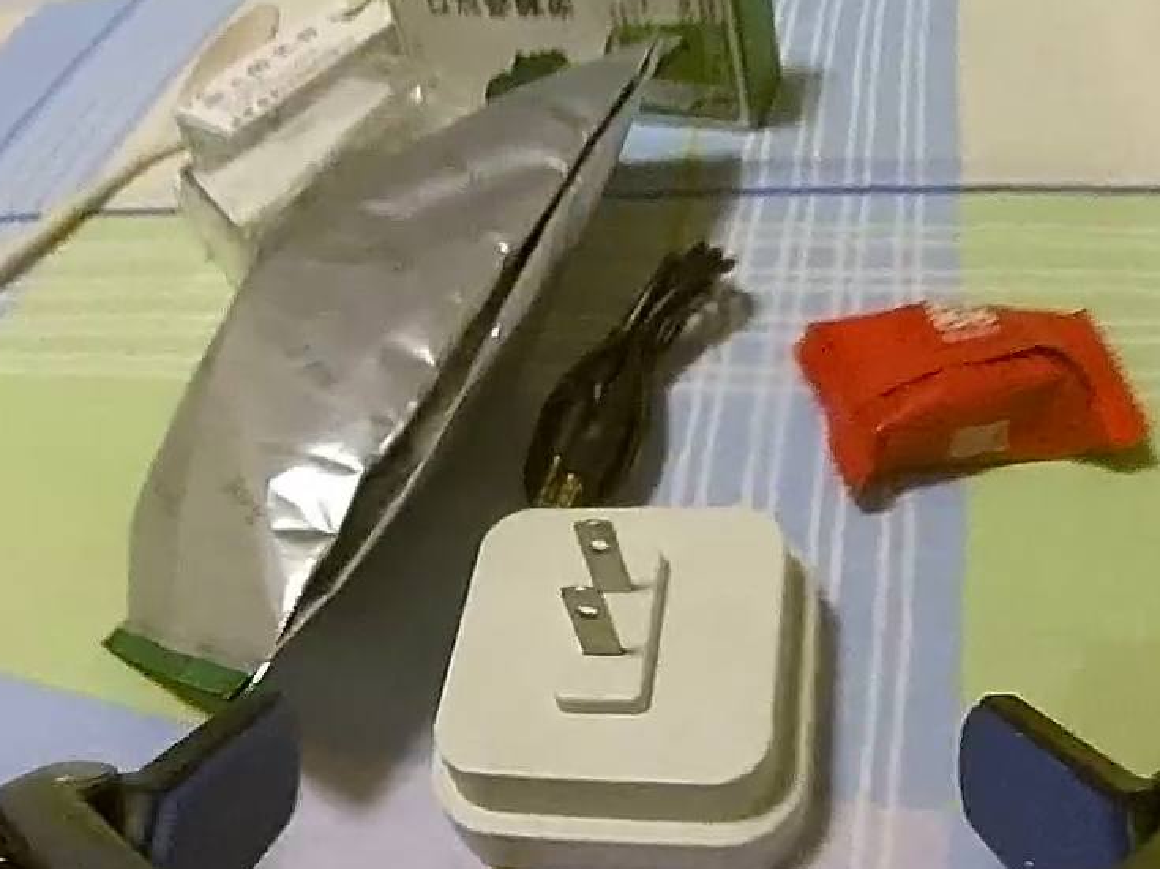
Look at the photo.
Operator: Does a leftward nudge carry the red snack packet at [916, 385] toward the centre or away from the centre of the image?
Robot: Toward the centre
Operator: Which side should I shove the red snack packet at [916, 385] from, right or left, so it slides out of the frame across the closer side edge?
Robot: Left
